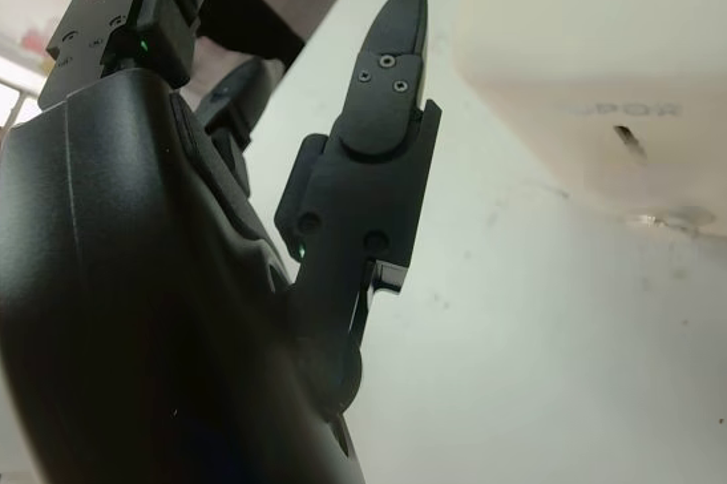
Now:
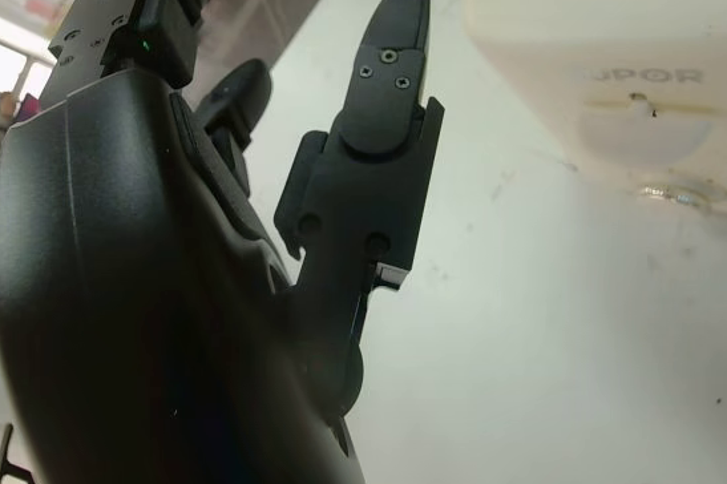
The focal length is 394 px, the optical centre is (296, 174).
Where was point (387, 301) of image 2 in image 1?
[389, 331]
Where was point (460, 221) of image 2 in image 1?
[458, 248]
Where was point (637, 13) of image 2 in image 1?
[615, 54]
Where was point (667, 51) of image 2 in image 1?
[646, 88]
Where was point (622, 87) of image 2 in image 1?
[606, 120]
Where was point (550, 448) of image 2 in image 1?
[560, 478]
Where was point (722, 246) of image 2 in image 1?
[713, 267]
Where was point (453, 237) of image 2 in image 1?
[452, 265]
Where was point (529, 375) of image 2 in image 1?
[535, 403]
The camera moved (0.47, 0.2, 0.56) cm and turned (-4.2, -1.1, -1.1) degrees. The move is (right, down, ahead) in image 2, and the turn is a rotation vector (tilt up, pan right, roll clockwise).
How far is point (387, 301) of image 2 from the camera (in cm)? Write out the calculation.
In image 1: (389, 331)
Lens distortion: small
With the camera's turn undone = (389, 331) rotated by (4.2, 1.1, 1.1) degrees = (392, 301)
Parallax in x = 392 − 387 = 5 px, too small to triangulate
Depth ≈ 31.7 cm
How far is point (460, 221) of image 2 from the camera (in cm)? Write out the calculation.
In image 1: (458, 248)
Lens distortion: small
With the camera's turn undone = (458, 248) rotated by (4.2, 1.1, 1.1) degrees = (464, 222)
Parallax in x = 464 − 460 = 4 px, too small to triangulate
Depth ≈ 29.6 cm
